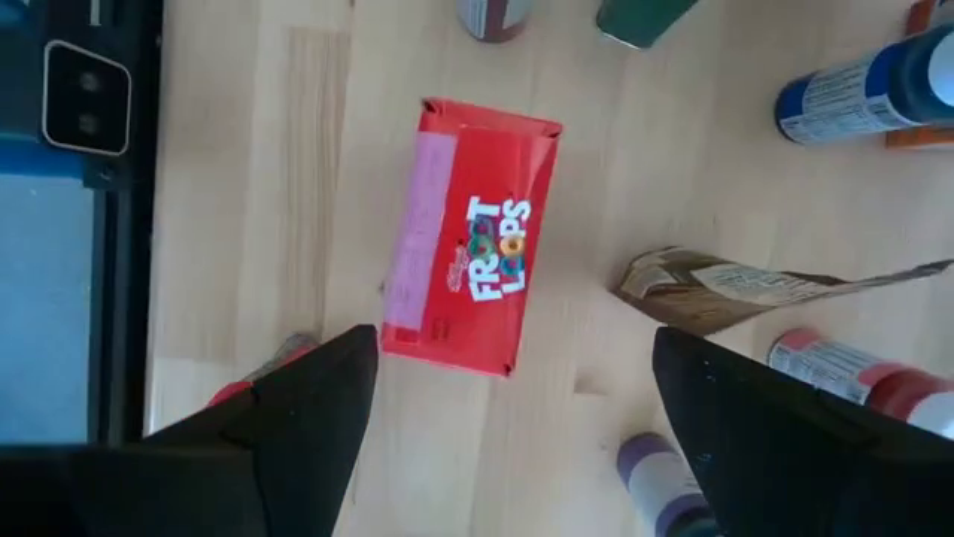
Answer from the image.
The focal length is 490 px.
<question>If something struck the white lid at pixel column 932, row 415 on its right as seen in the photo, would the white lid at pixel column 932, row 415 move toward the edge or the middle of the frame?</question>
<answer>the middle</answer>
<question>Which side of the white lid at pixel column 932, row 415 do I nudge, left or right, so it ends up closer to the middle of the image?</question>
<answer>right</answer>
